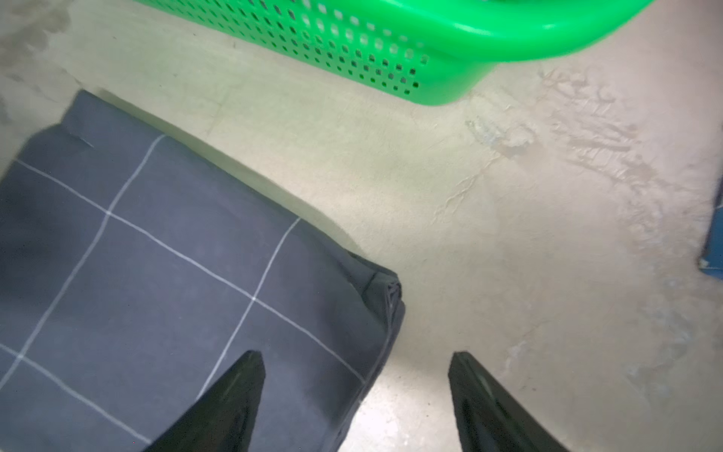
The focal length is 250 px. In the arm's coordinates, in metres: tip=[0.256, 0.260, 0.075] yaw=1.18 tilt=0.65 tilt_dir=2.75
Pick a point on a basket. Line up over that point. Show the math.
Basket: at (412, 32)
Going straight down, the gripper lands at: (358, 338)
Offset right in the picture ≈ 0.016 m
Offset up in the picture ≈ 0.103 m
Picture right, in the arm's axes = (cos(yaw), sin(yaw)) = (cos(1.18), sin(1.18)) = (0.381, 0.925)
Picture up, in the arm's axes = (-sin(yaw), cos(yaw)) = (-0.925, 0.381)
Move = offset right × picture right + offset up × picture up = 0.016 × (0.381, 0.925) + 0.103 × (-0.925, 0.381) = (-0.089, 0.054) m
New position = tip + move = (0.256, 0.260) + (-0.089, 0.054) = (0.167, 0.314) m
Length of the move = √((-0.089)² + 0.054²) = 0.104 m
Lined up to begin with (within 0.02 m)? 0.104 ≥ 0.02, so no
